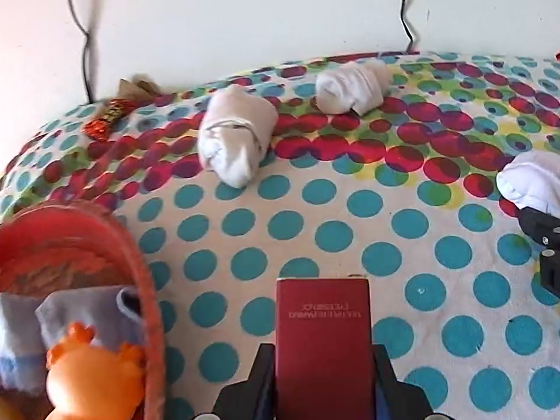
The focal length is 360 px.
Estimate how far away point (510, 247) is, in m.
0.207
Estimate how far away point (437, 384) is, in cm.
17.0
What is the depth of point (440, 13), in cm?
30.5
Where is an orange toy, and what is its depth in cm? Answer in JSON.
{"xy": [87, 398], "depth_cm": 13.4}
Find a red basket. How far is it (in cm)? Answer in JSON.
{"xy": [138, 263], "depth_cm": 18.7}
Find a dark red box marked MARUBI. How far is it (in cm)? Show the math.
Pixel: (323, 368)
Opposite edges: (275, 380), (375, 379)
Size in the image = √((375 − 275)² + (380 − 379)²) = 100 px
Actual size ≈ 2.8 cm
Distance = focal length × actual size / size in the image = 360 × 2.8 / 100 = 10.1 cm
